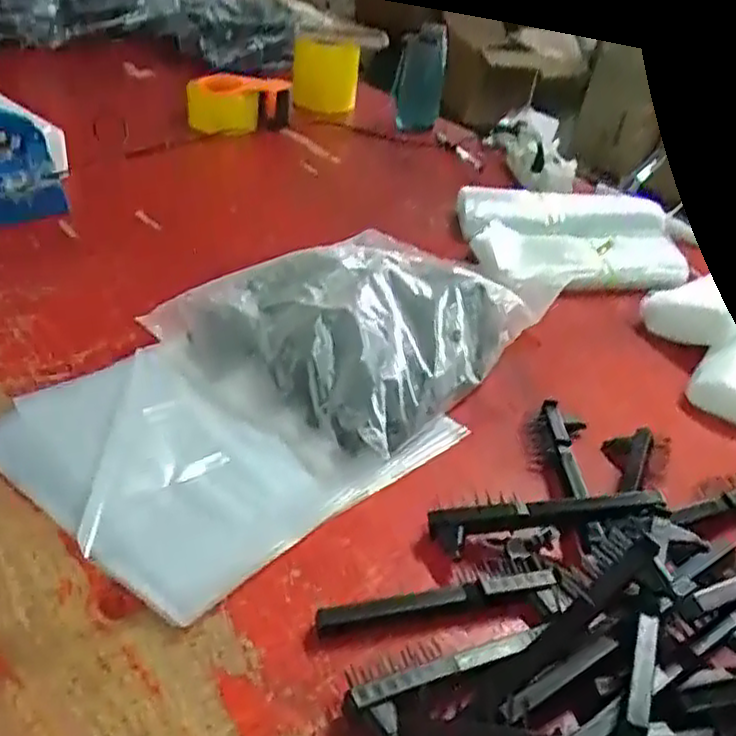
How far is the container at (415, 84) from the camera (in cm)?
139.2
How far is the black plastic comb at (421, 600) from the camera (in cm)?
51.8
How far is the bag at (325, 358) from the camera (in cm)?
76.1
